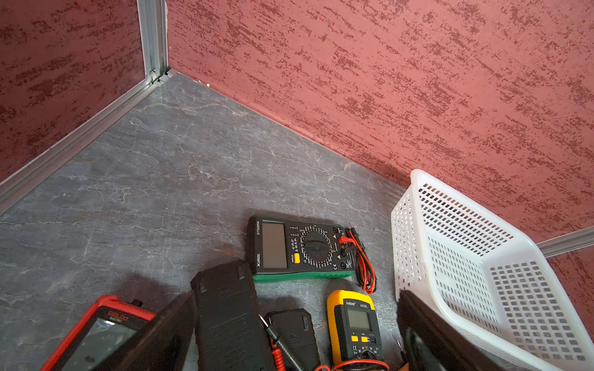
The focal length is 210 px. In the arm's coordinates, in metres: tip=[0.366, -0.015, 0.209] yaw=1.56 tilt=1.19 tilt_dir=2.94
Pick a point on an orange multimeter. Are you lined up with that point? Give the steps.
Orange multimeter: pixel (112, 320)
Where the gripper would land if it went straight down: (231, 335)
Error right in the image: about -0.100 m
Error up in the image: about 0.007 m
Image right, in the arm's axes = (cos(yaw), sin(yaw)) = (cos(1.56), sin(1.56)) = (0.011, 1.000)
Image up, in the arm's axes = (-sin(yaw), cos(yaw)) = (-1.000, 0.011)
Move = error right * image right + error up * image up = -0.100 * (0.011, 1.000) + 0.007 * (-1.000, 0.011) = (-0.008, -0.100) m
Target = tip + move = (0.366, -0.015) + (-0.008, -0.100) = (0.358, -0.115) m
Length of the move = sqrt((-0.008)^2 + (-0.100)^2) = 0.100 m
Lined up (within 0.02 m)? 0.100 >= 0.02, so no
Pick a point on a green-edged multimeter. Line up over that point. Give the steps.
Green-edged multimeter: pixel (294, 250)
Where the gripper would land if it went straight down: (231, 335)
Error right in the image: about 0.075 m
Error up in the image: about 0.099 m
Image right, in the arm's axes = (cos(yaw), sin(yaw)) = (cos(1.56), sin(1.56)) = (0.011, 1.000)
Image up, in the arm's axes = (-sin(yaw), cos(yaw)) = (-1.000, 0.011)
Move = error right * image right + error up * image up = 0.075 * (0.011, 1.000) + 0.099 * (-1.000, 0.011) = (-0.098, 0.076) m
Target = tip + move = (0.366, -0.015) + (-0.098, 0.076) = (0.268, 0.061) m
Length of the move = sqrt((-0.098)^2 + 0.076^2) = 0.124 m
Already lined up (within 0.02 m)? 0.124 >= 0.02, so no
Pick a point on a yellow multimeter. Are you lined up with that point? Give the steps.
Yellow multimeter: pixel (355, 339)
Where the gripper would land if it went straight down: (231, 335)
Error right in the image: about 0.153 m
Error up in the image: about 0.001 m
Image right, in the arm's axes = (cos(yaw), sin(yaw)) = (cos(1.56), sin(1.56)) = (0.011, 1.000)
Image up, in the arm's axes = (-sin(yaw), cos(yaw)) = (-1.000, 0.011)
Move = error right * image right + error up * image up = 0.153 * (0.011, 1.000) + 0.001 * (-1.000, 0.011) = (0.001, 0.153) m
Target = tip + move = (0.366, -0.015) + (0.001, 0.153) = (0.367, 0.138) m
Length of the move = sqrt(0.001^2 + 0.153^2) = 0.153 m
Lined up (within 0.02 m)? 0.153 >= 0.02, so no
